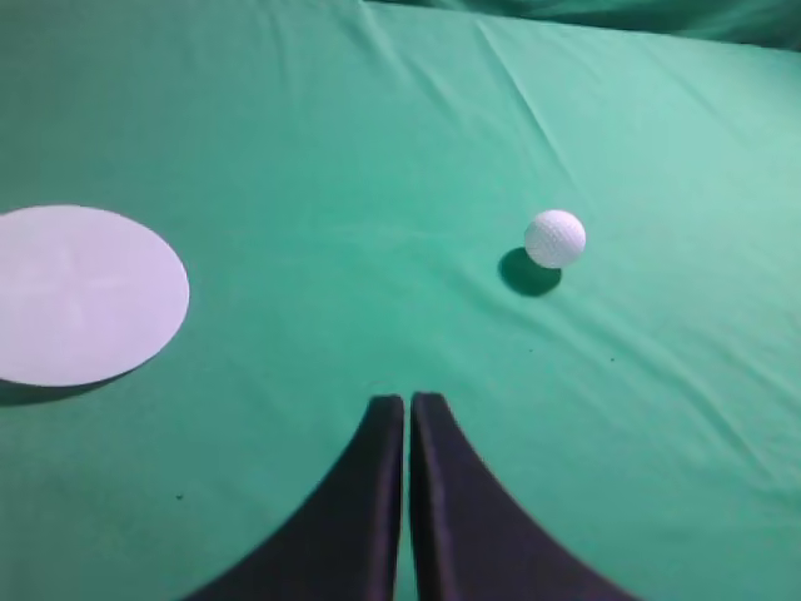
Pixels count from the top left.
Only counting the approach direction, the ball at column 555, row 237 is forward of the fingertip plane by 281 mm.
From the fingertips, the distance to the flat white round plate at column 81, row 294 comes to 264 mm.
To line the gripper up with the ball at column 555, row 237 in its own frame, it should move 96 mm to the right and 45 mm down.
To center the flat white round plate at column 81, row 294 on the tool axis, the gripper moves 169 mm to the left and 50 mm down.
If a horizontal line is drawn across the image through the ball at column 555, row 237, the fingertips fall below it.
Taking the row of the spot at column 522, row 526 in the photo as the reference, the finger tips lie above it.
